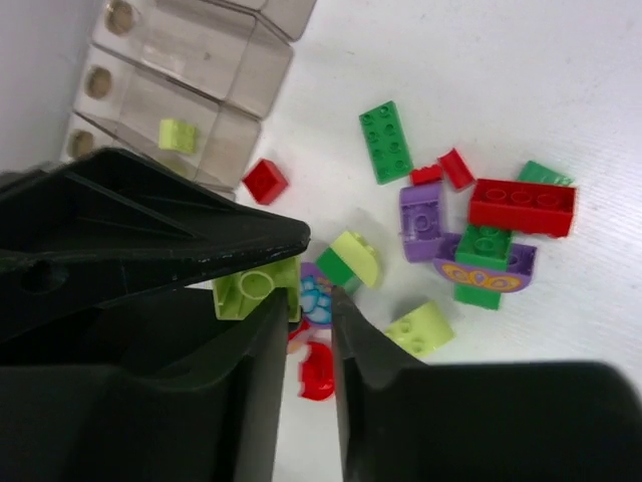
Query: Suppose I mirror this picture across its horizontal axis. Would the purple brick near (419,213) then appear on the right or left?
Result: right
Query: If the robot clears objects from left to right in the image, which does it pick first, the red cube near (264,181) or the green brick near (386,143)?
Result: the red cube
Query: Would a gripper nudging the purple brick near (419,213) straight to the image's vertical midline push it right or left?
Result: left
